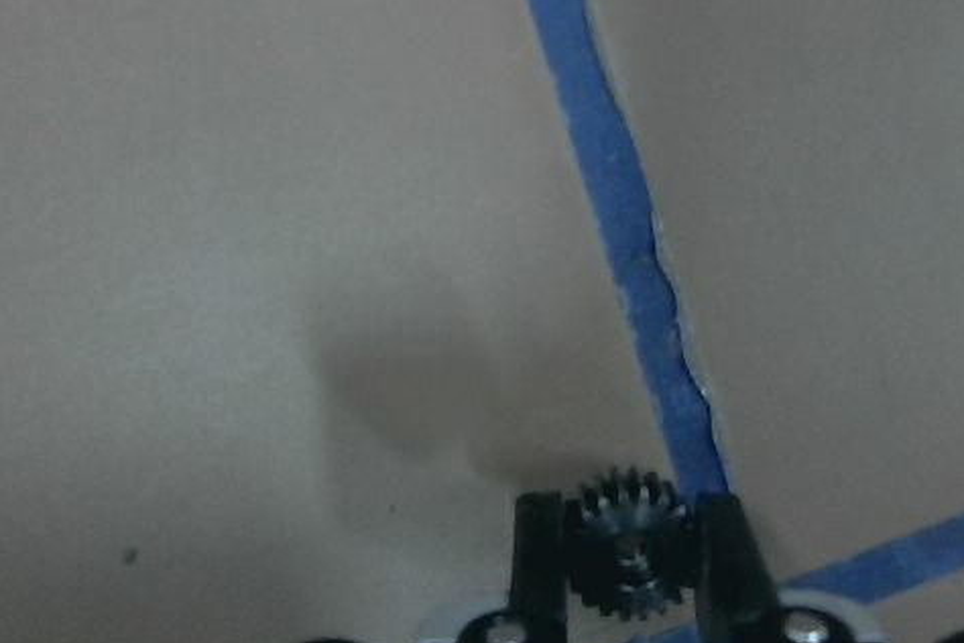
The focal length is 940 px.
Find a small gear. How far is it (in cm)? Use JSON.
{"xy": [627, 521], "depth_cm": 16.3}
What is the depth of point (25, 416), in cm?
17.1
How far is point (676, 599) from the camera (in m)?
0.165
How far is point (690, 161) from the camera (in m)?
0.178
